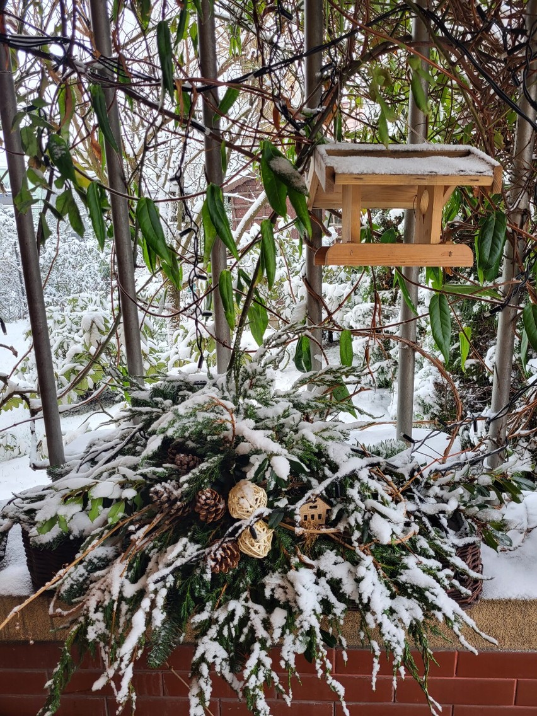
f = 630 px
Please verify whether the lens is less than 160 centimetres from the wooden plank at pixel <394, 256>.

yes

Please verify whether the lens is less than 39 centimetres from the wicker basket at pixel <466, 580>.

no

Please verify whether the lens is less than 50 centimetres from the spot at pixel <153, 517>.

no

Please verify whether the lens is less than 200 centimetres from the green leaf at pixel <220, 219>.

yes

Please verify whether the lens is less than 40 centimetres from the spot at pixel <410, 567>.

no

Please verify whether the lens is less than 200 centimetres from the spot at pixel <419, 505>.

yes

